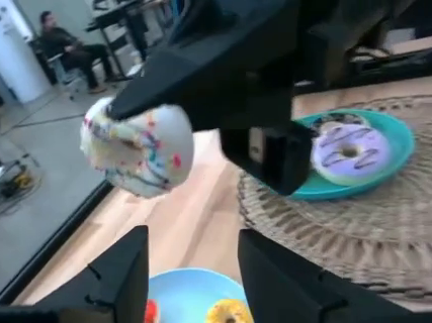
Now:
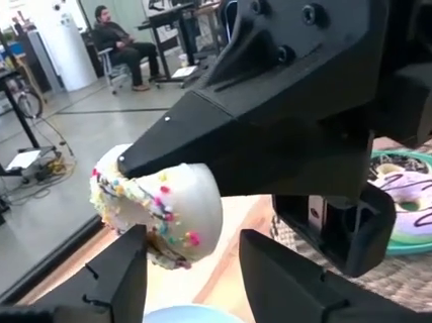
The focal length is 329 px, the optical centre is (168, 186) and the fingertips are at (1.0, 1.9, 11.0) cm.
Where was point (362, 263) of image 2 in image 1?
[292, 182]
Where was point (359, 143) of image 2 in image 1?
[286, 84]
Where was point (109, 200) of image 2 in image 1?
[101, 144]
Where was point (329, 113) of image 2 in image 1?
[266, 61]
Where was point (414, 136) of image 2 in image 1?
[322, 76]
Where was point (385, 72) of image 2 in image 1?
[302, 28]
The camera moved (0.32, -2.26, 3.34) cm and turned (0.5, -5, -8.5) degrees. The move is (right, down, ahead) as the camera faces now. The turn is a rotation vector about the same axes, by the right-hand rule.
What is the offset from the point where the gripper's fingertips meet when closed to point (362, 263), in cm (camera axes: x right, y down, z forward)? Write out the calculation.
Match in image 1: (292, 182)
Lens distortion: small
Without the rotation = (292, 182) rotated by (-0.5, 5, 8.5) degrees = (325, 206)
Disparity in y = 206 - 263 = -57 px
Pixels from centre = 206 - 186 = 20 px
Depth = (focal length × move down - pixels from centre × move ahead) / disparity = (329 × (-2.26) - 20 × 3.34) / (-57) = (-743.54 - 66.8) / (-57) = -810.34 / (-57) = 14.2 cm
Right of the camera = (x - centre x) × depth / focal length = (362 - 168) × 14.2 / 329 = 8.4 cm
Down from the camera = (y - centre y) × depth / focal length = (263 - 186) × 14.2 / 329 = 3.3 cm
Offset = (right, down, depth) - fingertips = (8.4, 3.3, 14.2) - (1.0, 1.9, 11.0) = (7.4, 1.4, 3.2) cm
If I closed now, would that point be between the fingertips? no
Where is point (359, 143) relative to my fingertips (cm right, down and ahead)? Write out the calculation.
Match in image 1: (286, 84)
Lens distortion: small
Without the rotation = (286, 84) rotated by (-0.5, 5, 8.5) degrees = (333, 105)
Disparity in y = 105 - 143 = -38 px
Pixels from centre = 105 - 186 = -81 px
Depth = (focal length × move down - pixels from centre × move ahead) / disparity = (329 × (-2.26) - (-81) × 3.34) / (-38) = (-743.54 - (-270.54)) / (-38) = -473 / (-38) = 12.4 cm
Right of the camera = (x - centre x) × depth / focal length = (359 - 168) × 12.4 / 329 = 7.2 cm
Down from the camera = (y - centre y) × depth / focal length = (143 - 186) × 12.4 / 329 = -1.6 cm
Offset = (right, down, depth) - fingertips = (7.2, -1.6, 12.4) - (1.0, 1.9, 11.0) = (6.2, -3.5, 1.4) cm
If I closed now, would that point be between the fingertips? no
